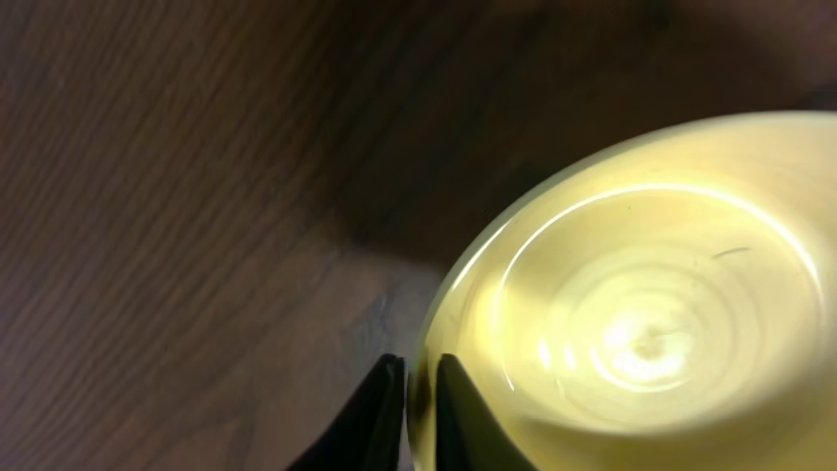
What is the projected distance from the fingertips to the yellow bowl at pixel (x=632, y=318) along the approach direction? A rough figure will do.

Roughly 2 centimeters

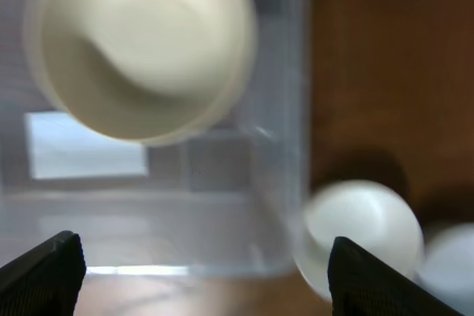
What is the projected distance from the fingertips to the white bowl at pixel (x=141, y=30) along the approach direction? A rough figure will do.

Roughly 26 centimeters

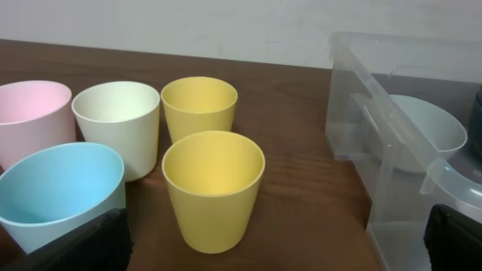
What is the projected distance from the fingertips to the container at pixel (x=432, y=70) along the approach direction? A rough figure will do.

Roughly 32 centimeters

